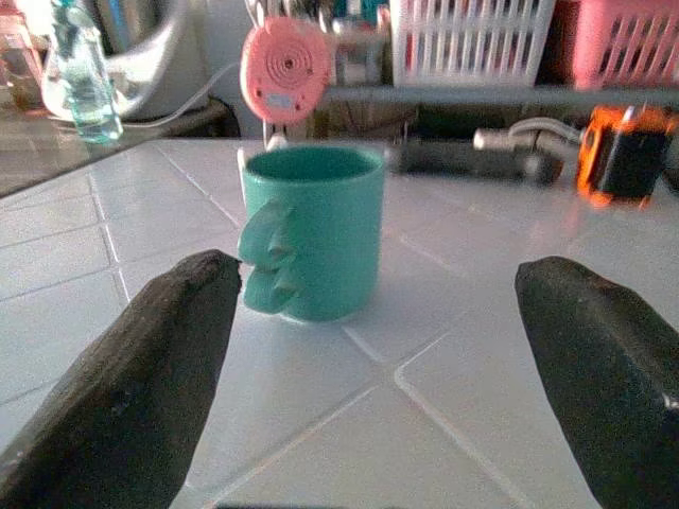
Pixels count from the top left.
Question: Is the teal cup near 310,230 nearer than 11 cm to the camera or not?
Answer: Nope.

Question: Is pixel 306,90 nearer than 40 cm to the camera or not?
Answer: Nope.

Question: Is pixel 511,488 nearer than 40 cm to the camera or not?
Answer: Yep.

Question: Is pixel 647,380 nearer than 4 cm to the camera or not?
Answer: Nope.

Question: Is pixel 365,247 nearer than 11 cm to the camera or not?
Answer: Nope.

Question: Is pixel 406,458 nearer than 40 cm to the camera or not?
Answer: Yep.

